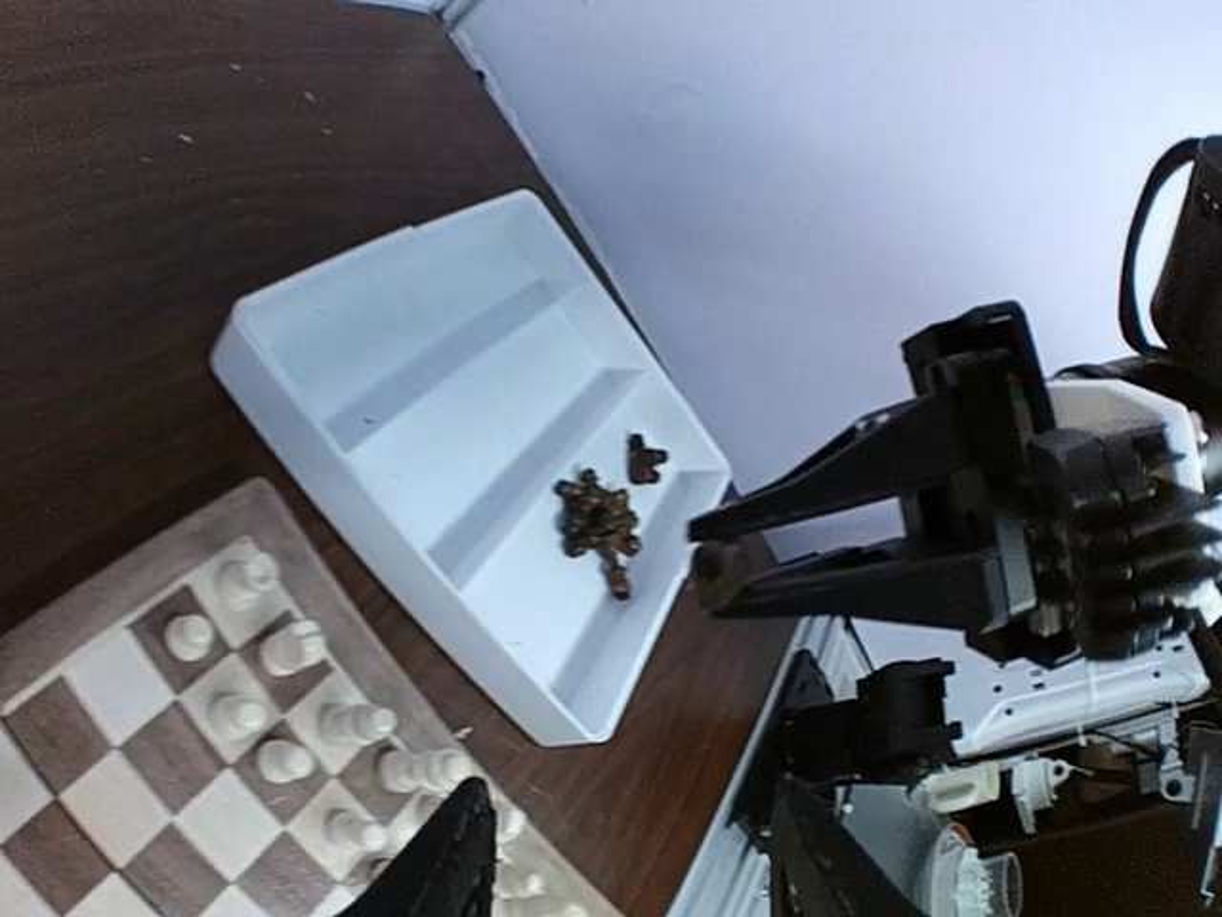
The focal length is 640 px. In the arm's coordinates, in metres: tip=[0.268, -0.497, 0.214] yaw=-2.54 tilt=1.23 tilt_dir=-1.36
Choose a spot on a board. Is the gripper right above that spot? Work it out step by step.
Board: at (138, 812)
Where the gripper would land: (280, 813)
Offset right in the image ≈ -0.052 m
Offset up in the image ≈ -0.014 m
Image right, in the arm's axes = (cos(yaw), sin(yaw)) = (cos(-2.54), sin(-2.54)) = (-0.824, -0.566)
Image up, in the arm's axes = (-sin(yaw), cos(yaw)) = (0.566, -0.824)
Move = offset right × image right + offset up × image up = -0.052 × (-0.824, -0.566) + (-0.014) × (0.566, -0.824) = (0.035, 0.041) m
New position = tip + move = (0.268, -0.497) + (0.035, 0.041) = (0.303, -0.456) m
Length of the move = √(0.035² + 0.041²) = 0.054 m
Lined up (within 0.02 m)? 0.054 ≥ 0.02, so no
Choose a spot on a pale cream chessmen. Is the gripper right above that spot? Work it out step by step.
Pale cream chessmen: at (294, 648)
Where the gripper would land: (280, 813)
Offset right in the image ≈ -0.016 m, after correcting for the viewing angle (in raw pixels, the point is right of the landing spot)
Offset up in the image ≈ 0.054 m
Image right, in the arm's axes = (cos(yaw), sin(yaw)) = (cos(-2.54), sin(-2.54)) = (-0.824, -0.566)
Image up, in the arm's axes = (-sin(yaw), cos(yaw)) = (0.566, -0.824)
Move = offset right × image right + offset up × image up = -0.016 × (-0.824, -0.566) + 0.054 × (0.566, -0.824) = (0.044, -0.035) m
New position = tip + move = (0.268, -0.497) + (0.044, -0.035) = (0.312, -0.532) m
Length of the move = √(0.044² + (-0.035)²) = 0.056 m
Lined up (within 0.02 m)? 0.056 ≥ 0.02, so no
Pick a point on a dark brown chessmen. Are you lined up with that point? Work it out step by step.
Dark brown chessmen: at (642, 459)
Where the gripper would land: (280, 813)
Offset right in the image ≈ 0.198 m
Offset up in the image ≈ 0.276 m
Image right, in the arm's axes = (cos(yaw), sin(yaw)) = (cos(-2.54), sin(-2.54)) = (-0.824, -0.566)
Image up, in the arm's axes = (-sin(yaw), cos(yaw)) = (0.566, -0.824)
Move = offset right × image right + offset up × image up = 0.198 × (-0.824, -0.566) + 0.276 × (0.566, -0.824) = (-0.007, -0.339) m
New position = tip + move = (0.268, -0.497) + (-0.007, -0.339) = (0.261, -0.836) m
Length of the move = √((-0.007)² + (-0.339)²) = 0.339 m
Lined up (within 0.02 m)? 0.339 ≥ 0.02, so no
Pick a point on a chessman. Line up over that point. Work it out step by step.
Chessman: at (600, 524)
Where the gripper would land: (280, 813)
Offset right in the image ≈ 0.159 m
Offset up in the image ≈ 0.203 m
Image right, in the arm's axes = (cos(yaw), sin(yaw)) = (cos(-2.54), sin(-2.54)) = (-0.824, -0.566)
Image up, in the arm's axes = (-sin(yaw), cos(yaw)) = (0.566, -0.824)
Move = offset right × image right + offset up × image up = 0.159 × (-0.824, -0.566) + 0.203 × (0.566, -0.824) = (-0.016, -0.257) m
New position = tip + move = (0.268, -0.497) + (-0.016, -0.257) = (0.252, -0.754) m
Length of the move = √((-0.016)² + (-0.257)²) = 0.257 m
Lined up already (within 0.02 m)? 0.257 ≥ 0.02, so no
